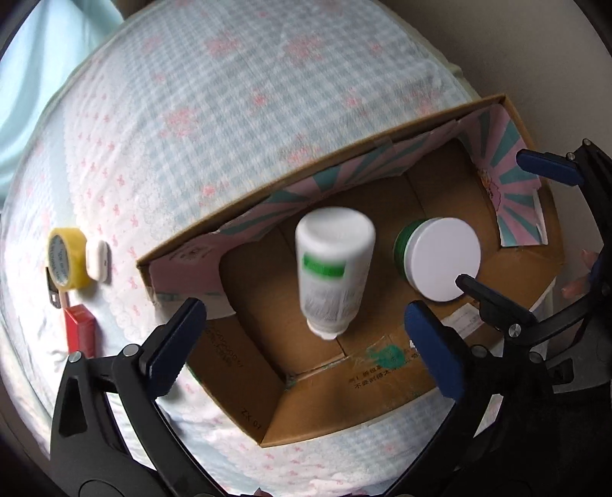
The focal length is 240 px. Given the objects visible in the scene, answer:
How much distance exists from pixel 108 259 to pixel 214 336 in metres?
0.208

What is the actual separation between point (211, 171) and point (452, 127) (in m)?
0.227

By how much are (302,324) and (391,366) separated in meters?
0.096

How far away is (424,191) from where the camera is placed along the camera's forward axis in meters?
0.213

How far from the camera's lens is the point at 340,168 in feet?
0.460

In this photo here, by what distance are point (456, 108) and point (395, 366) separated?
0.198 meters

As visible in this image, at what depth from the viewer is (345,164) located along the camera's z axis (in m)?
0.136

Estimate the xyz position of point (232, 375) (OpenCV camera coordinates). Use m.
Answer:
(-0.059, 0.114, 0.159)

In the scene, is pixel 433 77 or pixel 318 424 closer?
pixel 318 424

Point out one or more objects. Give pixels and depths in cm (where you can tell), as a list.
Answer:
- green label (332, 267)
- open brown cardboard box (363, 398): 14.4 cm

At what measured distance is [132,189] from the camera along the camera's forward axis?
0.747 ft

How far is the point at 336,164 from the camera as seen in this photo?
0.131m

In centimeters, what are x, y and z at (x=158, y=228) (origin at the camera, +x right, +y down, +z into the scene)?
(-16.5, -0.6, 22.7)

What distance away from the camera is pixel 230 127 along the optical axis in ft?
0.730

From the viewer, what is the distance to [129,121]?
8.87 inches

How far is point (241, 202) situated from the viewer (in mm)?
127

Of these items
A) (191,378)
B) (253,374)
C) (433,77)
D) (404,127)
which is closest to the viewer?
(404,127)

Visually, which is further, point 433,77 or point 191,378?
point 191,378
